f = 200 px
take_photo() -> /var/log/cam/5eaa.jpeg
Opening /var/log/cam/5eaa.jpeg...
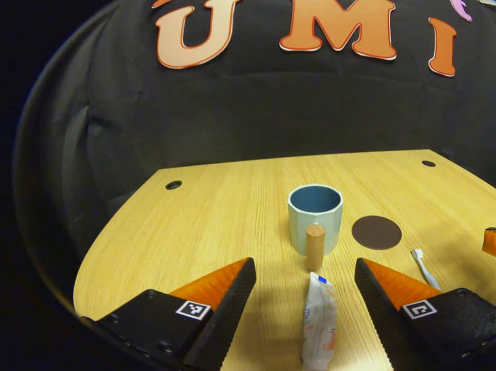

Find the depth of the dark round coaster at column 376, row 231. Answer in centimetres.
~25.2 cm

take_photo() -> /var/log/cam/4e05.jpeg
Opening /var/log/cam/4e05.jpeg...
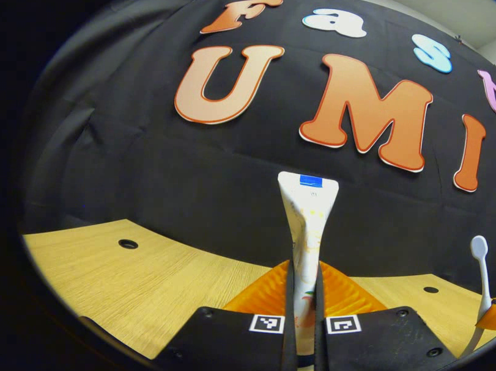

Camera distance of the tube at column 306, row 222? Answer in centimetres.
~12.4 cm

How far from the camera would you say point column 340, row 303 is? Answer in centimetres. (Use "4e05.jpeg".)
~7.3 cm

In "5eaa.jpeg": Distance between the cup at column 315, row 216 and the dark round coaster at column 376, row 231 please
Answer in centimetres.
~13.9 cm

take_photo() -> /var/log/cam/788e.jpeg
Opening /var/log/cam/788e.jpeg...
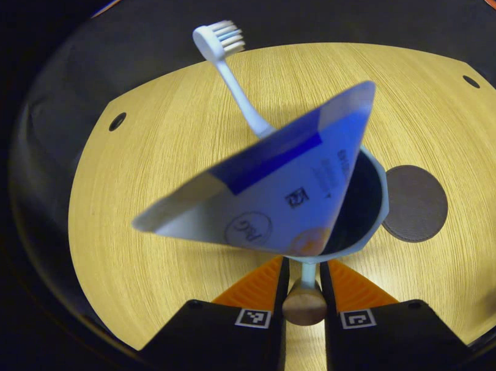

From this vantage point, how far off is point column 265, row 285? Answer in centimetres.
~10.0 cm

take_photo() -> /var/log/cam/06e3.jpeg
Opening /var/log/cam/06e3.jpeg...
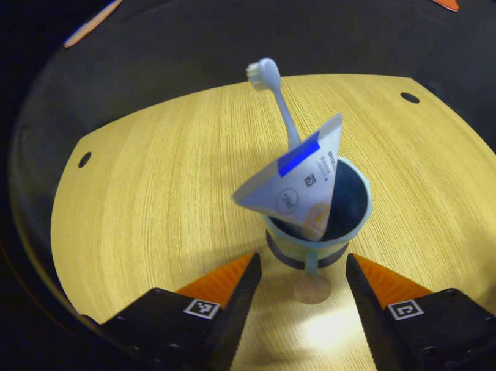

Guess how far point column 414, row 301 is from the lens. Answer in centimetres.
~4.9 cm

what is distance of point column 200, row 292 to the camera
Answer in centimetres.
~8.8 cm

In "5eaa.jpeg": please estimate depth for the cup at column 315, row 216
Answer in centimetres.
~20.7 cm

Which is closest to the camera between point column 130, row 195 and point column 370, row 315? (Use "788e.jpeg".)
Point column 370, row 315

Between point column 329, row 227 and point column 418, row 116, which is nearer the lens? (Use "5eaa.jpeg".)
Point column 329, row 227

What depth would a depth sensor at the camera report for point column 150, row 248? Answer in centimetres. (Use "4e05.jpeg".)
~51.5 cm

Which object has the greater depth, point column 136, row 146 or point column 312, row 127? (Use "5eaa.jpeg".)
Point column 136, row 146

